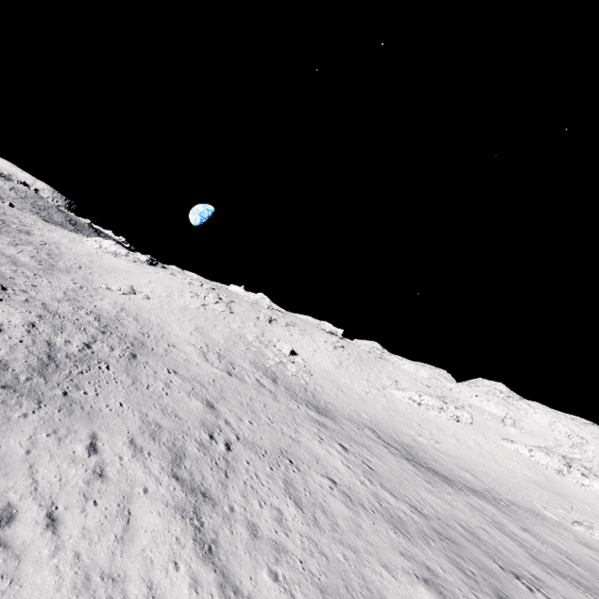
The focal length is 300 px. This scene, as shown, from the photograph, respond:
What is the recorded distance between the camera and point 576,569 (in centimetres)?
1959

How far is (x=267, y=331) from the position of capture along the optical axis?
149 ft

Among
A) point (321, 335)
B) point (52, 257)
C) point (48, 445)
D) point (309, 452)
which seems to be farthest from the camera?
point (321, 335)

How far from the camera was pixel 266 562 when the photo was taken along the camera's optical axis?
33.0 ft

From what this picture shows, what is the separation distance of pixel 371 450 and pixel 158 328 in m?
23.3

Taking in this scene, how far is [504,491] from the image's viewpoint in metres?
30.2

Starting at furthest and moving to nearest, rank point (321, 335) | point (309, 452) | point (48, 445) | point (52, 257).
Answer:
1. point (321, 335)
2. point (52, 257)
3. point (309, 452)
4. point (48, 445)

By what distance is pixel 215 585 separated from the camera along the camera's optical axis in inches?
340

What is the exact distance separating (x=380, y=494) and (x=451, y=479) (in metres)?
14.4

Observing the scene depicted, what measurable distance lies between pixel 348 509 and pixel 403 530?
3017mm

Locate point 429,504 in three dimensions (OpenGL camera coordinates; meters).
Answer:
(8.13, -12.90, -18.89)

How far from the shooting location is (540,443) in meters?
44.7

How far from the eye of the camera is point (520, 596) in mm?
13442

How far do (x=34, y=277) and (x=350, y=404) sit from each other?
35.3 meters

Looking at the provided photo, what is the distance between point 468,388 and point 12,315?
64.5 meters

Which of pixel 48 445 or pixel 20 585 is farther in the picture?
pixel 48 445

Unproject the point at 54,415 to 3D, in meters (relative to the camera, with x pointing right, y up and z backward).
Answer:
(-9.61, -4.57, -11.90)

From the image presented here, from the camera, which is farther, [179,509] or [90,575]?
[179,509]

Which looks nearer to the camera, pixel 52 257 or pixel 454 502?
pixel 454 502

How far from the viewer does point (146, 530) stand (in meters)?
9.25

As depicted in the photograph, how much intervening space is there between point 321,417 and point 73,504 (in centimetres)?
2087

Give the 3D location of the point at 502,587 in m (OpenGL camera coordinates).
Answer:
(9.14, -13.01, -13.61)

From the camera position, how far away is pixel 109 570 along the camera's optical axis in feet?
25.5
